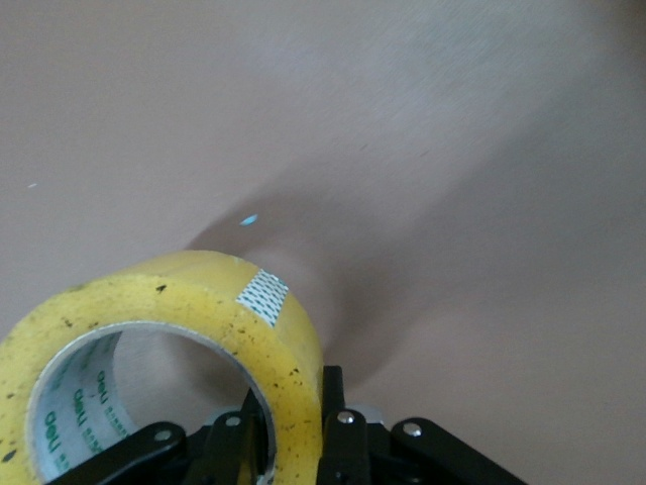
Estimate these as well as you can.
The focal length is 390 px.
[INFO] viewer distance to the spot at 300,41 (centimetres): 19.4
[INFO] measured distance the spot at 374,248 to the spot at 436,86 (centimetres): 8.7
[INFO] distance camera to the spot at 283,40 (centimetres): 19.4
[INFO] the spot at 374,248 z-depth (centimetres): 20.6
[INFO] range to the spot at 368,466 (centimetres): 9.0
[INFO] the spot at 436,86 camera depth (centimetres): 19.3
